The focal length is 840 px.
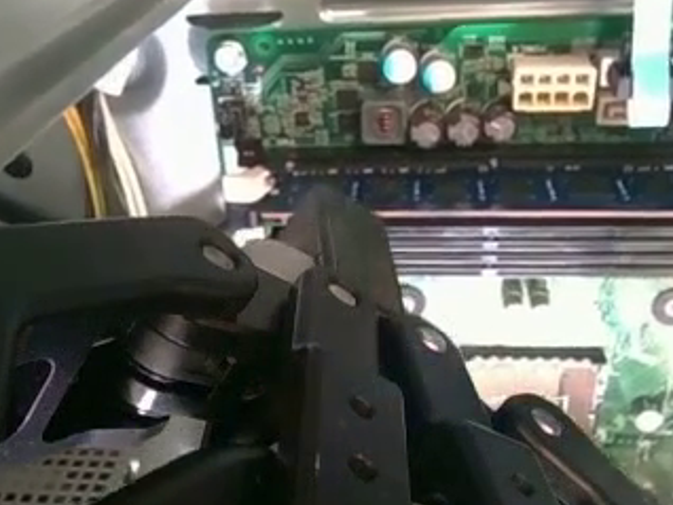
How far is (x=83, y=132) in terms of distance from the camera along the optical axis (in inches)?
8.94

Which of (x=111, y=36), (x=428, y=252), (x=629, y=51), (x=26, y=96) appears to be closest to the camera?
(x=26, y=96)

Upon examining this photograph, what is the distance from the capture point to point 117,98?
230 mm

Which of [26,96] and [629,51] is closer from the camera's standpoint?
[26,96]

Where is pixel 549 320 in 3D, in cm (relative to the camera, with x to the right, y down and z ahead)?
(6.0, 1.9, 24.0)

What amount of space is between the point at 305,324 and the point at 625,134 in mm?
136

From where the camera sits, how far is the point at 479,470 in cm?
9.1

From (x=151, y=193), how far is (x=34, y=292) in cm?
16.0

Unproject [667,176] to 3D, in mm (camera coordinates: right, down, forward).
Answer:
(78, -18, 200)

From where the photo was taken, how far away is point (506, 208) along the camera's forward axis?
190 mm

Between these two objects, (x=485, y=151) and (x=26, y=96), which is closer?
(x=26, y=96)

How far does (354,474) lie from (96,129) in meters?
0.168

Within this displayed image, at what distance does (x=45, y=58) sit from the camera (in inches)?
4.77

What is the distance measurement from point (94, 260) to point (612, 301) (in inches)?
6.89

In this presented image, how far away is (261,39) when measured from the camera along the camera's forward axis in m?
0.209

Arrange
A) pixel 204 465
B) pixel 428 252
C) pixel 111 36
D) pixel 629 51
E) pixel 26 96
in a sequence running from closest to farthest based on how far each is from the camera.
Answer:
pixel 204 465, pixel 26 96, pixel 111 36, pixel 629 51, pixel 428 252

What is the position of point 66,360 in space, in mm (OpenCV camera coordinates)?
(-31, 12, 93)

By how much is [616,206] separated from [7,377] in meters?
0.149

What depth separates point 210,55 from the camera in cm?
21.2

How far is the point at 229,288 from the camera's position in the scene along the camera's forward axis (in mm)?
108

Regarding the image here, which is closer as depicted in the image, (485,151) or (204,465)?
(204,465)

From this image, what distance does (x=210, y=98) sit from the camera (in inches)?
8.57

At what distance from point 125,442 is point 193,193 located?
0.145m
